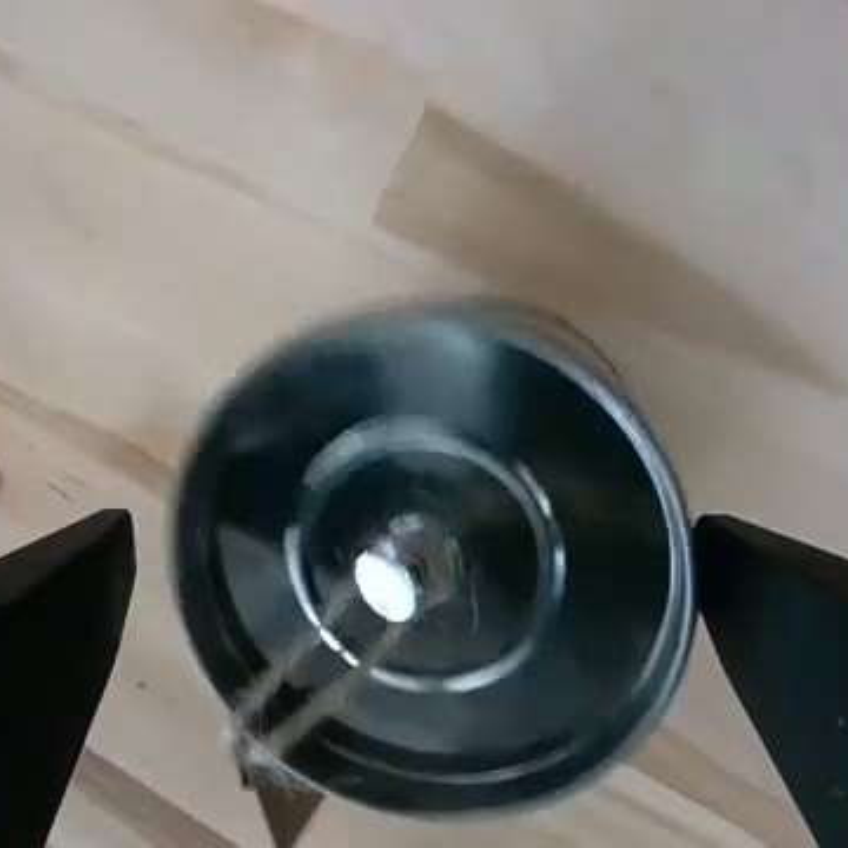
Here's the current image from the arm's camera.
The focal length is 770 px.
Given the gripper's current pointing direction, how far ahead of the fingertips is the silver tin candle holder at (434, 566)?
The silver tin candle holder at (434, 566) is 15 millimeters ahead.
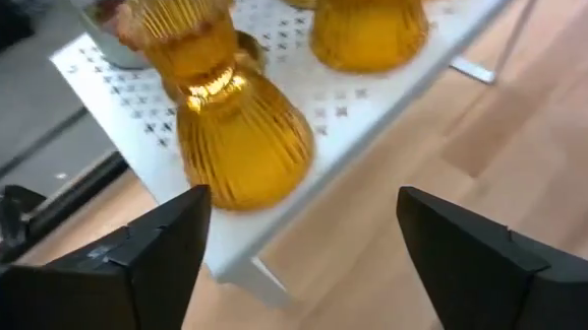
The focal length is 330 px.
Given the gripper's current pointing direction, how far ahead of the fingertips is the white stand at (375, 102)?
The white stand at (375, 102) is 77 millimeters ahead.
